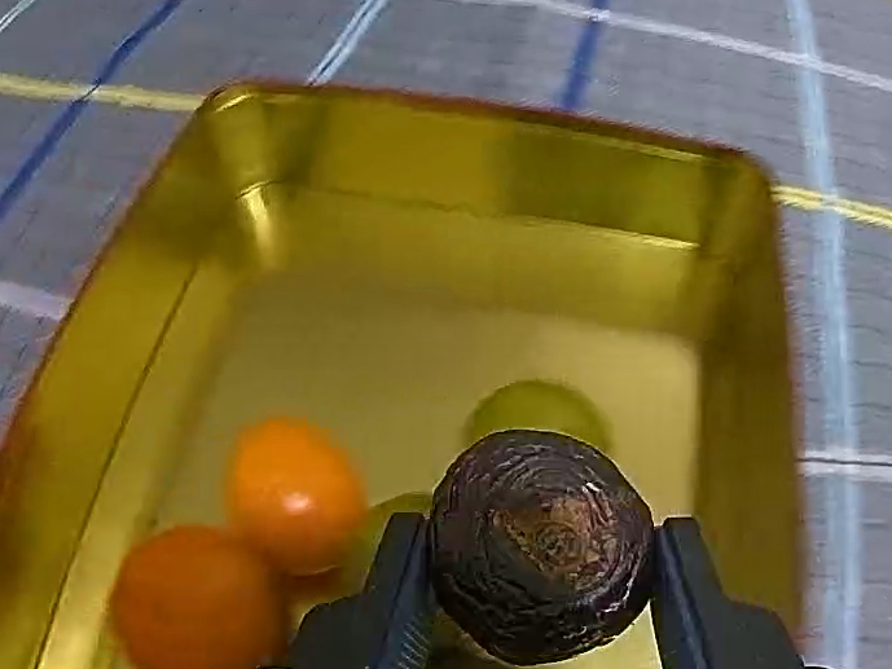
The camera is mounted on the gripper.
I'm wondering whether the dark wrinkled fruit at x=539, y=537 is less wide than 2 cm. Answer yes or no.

no

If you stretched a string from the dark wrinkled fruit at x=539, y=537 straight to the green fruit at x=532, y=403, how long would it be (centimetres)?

8.4

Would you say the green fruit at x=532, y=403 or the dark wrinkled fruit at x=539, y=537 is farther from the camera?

green fruit

